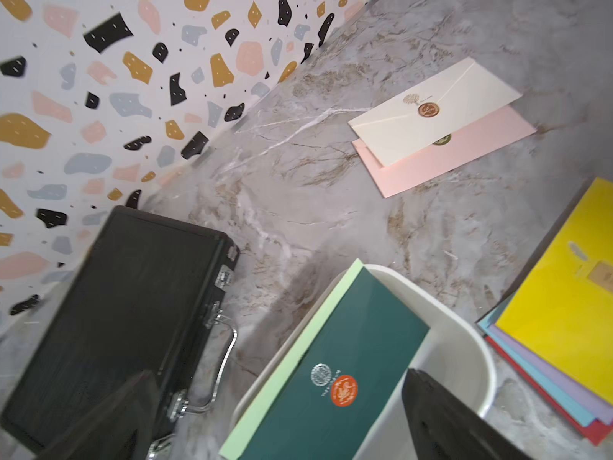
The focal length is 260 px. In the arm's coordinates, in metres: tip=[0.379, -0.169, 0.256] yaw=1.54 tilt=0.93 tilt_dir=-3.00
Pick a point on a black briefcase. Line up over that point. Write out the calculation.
Black briefcase: at (123, 302)
Where the gripper would land: (319, 375)
Error right in the picture ~ -0.241 m
Error up in the picture ~ 0.077 m
Picture right, in the arm's axes = (cos(yaw), sin(yaw)) = (cos(1.54), sin(1.54)) = (0.031, 1.000)
Picture up, in the arm's axes = (-sin(yaw), cos(yaw)) = (-1.000, 0.031)
Move = error right * picture right + error up * picture up = -0.241 * (0.031, 1.000) + 0.077 * (-1.000, 0.031) = (-0.084, -0.239) m
Goal = tip + move = (0.379, -0.169) + (-0.084, -0.239) = (0.295, -0.408) m
Distance to move = sqrt((-0.084)**2 + (-0.239)**2) = 0.253 m
Already lined up (within 0.02 m)? 0.253 >= 0.02, so no
